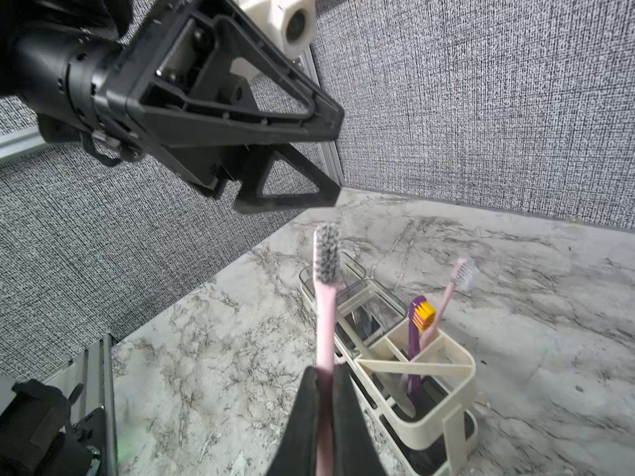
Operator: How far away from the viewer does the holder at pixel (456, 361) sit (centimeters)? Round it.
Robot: About 21 cm
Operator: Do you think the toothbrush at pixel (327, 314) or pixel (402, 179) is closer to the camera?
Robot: The toothbrush at pixel (327, 314)
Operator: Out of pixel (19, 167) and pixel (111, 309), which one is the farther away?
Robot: Pixel (111, 309)
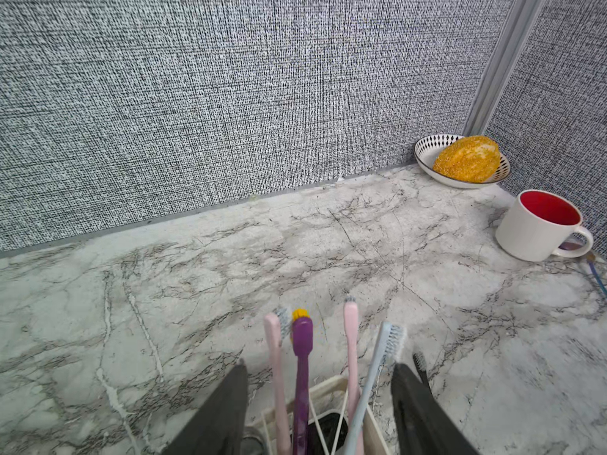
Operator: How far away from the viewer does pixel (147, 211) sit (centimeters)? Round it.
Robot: About 50 cm
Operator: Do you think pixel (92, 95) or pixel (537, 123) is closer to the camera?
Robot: Pixel (92, 95)
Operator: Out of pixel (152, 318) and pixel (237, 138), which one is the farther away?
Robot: Pixel (237, 138)
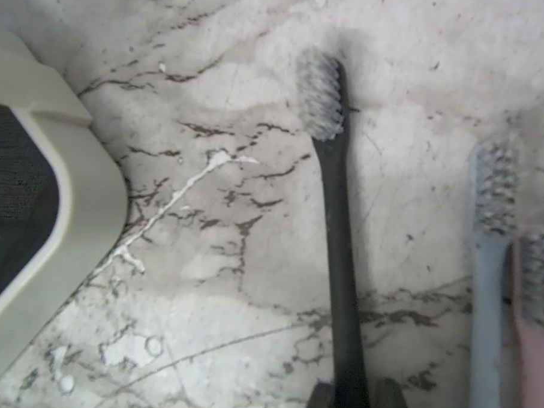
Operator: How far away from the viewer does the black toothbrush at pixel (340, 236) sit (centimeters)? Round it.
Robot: About 10 cm
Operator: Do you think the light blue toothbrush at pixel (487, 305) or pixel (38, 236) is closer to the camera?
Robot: The light blue toothbrush at pixel (487, 305)
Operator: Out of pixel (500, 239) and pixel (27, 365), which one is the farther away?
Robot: Pixel (27, 365)
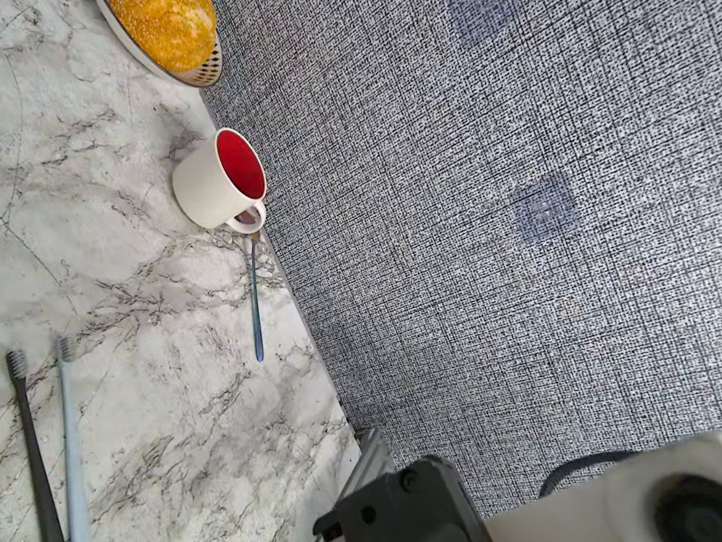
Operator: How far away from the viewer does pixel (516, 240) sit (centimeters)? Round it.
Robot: About 63 cm
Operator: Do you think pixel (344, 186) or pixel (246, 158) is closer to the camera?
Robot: Pixel (246, 158)
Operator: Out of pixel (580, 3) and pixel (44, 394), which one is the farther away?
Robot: Pixel (580, 3)
